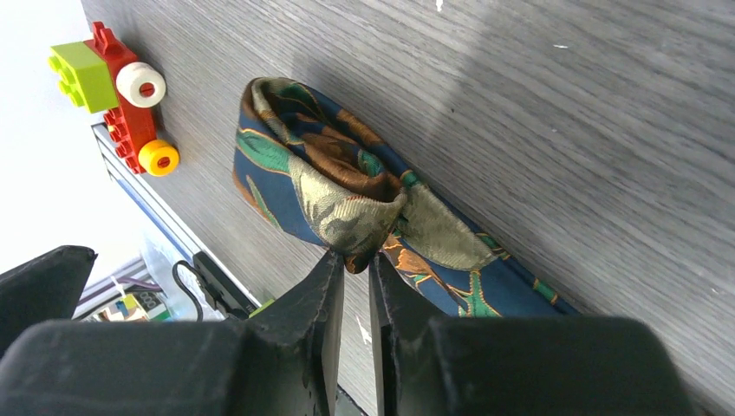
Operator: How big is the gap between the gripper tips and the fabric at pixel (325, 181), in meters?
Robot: 0.042
